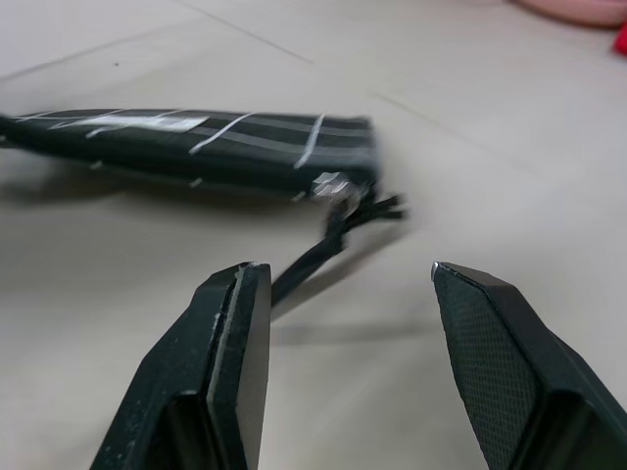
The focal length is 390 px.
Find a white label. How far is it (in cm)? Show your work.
Position in the image: (168, 122)
Edges: (73, 124), (200, 124)
Apparent size = 200 − 73 = 127 px
Physical size ≈ 6.1 cm
Depth = focal length × physical size / apparent size = 390 × 6.1 / 127 = 18.7 cm
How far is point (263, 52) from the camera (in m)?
0.337
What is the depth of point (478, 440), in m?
0.076
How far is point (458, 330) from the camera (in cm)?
8.6
